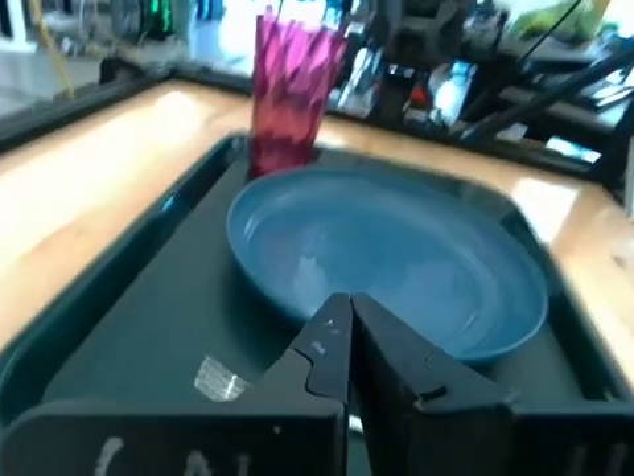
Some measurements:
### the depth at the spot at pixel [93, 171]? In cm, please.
Relative to the camera, the spot at pixel [93, 171] sits at a depth of 41.8 centimeters.

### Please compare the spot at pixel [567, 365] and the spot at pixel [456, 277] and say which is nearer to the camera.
In the comparison between the spot at pixel [567, 365] and the spot at pixel [456, 277], the closer to the camera is the spot at pixel [567, 365].

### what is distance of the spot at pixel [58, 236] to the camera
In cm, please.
Measured from the camera, the spot at pixel [58, 236] is 33.1 centimeters away.

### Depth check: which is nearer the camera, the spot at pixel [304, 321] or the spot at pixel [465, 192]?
Of the spot at pixel [304, 321] and the spot at pixel [465, 192], the one in front from the camera's view is the spot at pixel [304, 321].

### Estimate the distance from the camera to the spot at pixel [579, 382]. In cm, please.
In this image, the depth of the spot at pixel [579, 382] is roughly 31.3 centimeters.

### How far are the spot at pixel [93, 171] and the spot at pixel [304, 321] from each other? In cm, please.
Measured in 3D, the distance from the spot at pixel [93, 171] to the spot at pixel [304, 321] is 28.7 centimeters.

